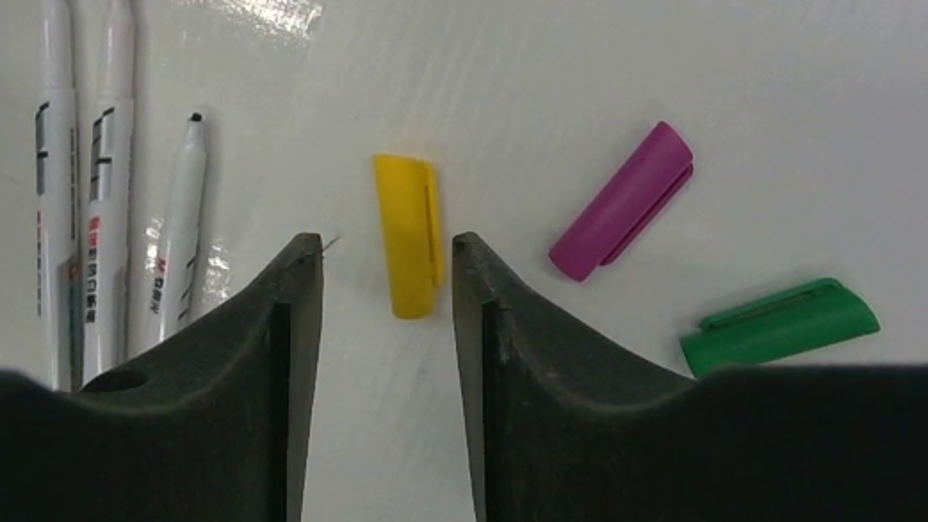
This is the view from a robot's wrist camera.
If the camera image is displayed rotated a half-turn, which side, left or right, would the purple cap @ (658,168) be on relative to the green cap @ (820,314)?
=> Right.
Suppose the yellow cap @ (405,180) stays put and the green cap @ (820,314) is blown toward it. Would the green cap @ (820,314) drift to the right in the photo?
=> No.
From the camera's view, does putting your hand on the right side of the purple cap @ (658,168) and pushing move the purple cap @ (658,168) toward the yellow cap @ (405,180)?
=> Yes.
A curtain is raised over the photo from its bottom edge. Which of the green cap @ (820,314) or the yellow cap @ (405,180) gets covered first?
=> The green cap.
